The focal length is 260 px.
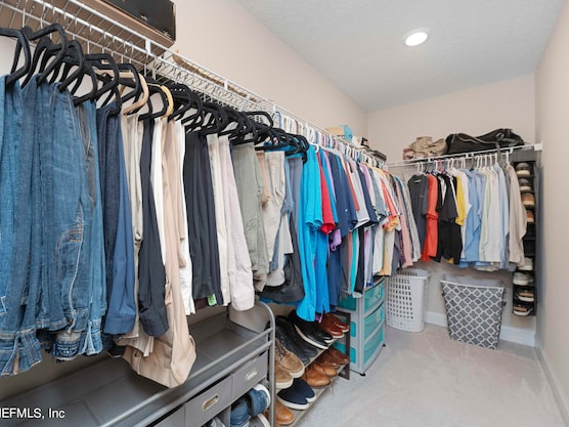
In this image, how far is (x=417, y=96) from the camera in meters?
3.01

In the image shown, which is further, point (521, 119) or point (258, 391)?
point (521, 119)

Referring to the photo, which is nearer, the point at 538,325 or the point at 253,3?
the point at 253,3

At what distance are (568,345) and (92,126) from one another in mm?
2569

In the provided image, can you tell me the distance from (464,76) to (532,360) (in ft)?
8.50

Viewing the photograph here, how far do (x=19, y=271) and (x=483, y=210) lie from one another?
2946 millimetres

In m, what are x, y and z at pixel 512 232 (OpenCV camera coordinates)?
(1.89, 0.16, 2.21)

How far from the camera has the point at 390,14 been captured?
174 centimetres

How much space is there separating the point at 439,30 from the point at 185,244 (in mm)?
2274

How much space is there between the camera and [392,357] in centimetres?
225

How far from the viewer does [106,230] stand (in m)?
0.61

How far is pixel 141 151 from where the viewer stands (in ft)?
2.28

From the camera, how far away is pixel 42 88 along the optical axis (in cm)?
54

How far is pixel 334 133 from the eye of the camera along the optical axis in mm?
2015

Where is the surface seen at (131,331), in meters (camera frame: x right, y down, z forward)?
(-0.36, 0.28, 0.61)

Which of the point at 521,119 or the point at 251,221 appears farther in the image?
the point at 521,119

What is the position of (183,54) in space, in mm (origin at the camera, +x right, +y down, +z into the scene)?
(-517, -809, 1329)

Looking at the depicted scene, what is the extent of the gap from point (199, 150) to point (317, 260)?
0.75 metres

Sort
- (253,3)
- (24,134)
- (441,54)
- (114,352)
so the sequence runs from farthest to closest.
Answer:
1. (441,54)
2. (253,3)
3. (114,352)
4. (24,134)

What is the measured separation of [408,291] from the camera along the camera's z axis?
272cm

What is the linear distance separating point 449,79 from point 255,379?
3068 mm

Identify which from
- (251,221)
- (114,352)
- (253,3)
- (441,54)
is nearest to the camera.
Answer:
(114,352)

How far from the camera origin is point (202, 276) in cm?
78
